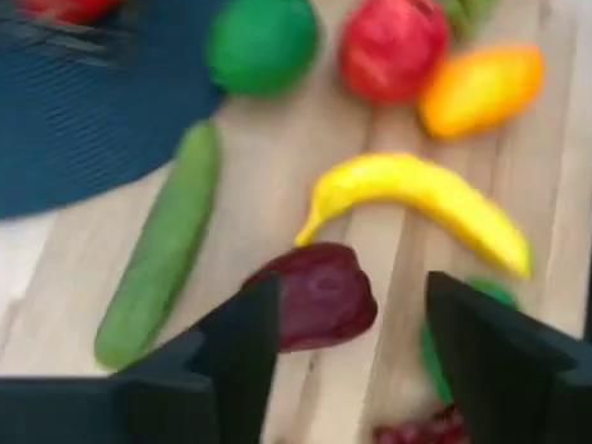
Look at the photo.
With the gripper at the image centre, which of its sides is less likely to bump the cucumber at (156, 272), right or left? right
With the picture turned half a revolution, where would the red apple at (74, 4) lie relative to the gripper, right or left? right
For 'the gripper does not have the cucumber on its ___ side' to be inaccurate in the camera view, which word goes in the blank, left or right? left
